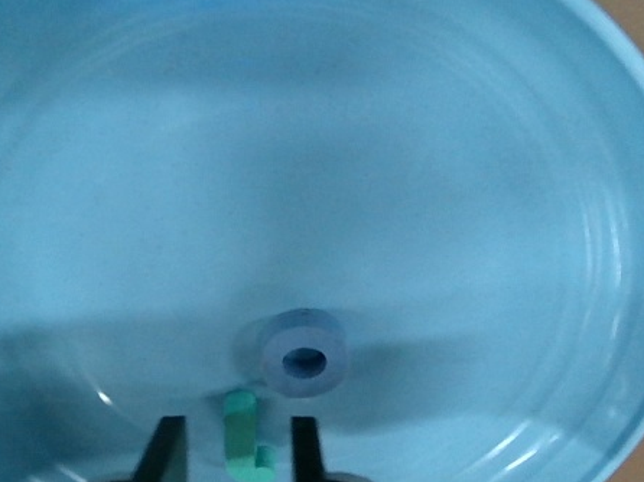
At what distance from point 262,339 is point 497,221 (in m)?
0.068

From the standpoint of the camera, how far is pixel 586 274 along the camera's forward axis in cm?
14.6

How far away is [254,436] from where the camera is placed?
164 mm

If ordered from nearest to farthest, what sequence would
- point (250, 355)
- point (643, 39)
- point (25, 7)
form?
point (25, 7), point (643, 39), point (250, 355)

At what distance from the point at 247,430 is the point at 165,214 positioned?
0.070 meters

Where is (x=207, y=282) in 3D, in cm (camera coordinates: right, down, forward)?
(-3.0, 1.1, 14.3)

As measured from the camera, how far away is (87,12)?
10.5cm

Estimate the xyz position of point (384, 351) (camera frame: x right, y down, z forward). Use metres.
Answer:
(0.017, 0.031, 0.158)

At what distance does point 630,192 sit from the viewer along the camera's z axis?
0.431 ft

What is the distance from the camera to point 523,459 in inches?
6.65

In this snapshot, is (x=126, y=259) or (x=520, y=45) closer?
(x=520, y=45)

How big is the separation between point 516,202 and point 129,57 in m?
0.096

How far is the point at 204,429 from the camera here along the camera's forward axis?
0.164m

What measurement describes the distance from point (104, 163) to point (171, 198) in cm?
1.7

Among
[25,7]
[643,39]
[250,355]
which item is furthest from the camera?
[250,355]

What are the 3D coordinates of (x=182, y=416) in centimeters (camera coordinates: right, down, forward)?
(-4.1, 5.2, 16.2)

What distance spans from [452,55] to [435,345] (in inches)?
3.07

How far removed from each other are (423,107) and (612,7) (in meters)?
0.047

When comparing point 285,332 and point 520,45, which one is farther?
point 285,332

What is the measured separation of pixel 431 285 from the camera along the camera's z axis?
0.492ft

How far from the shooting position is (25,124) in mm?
117

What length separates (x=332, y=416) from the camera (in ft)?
0.546
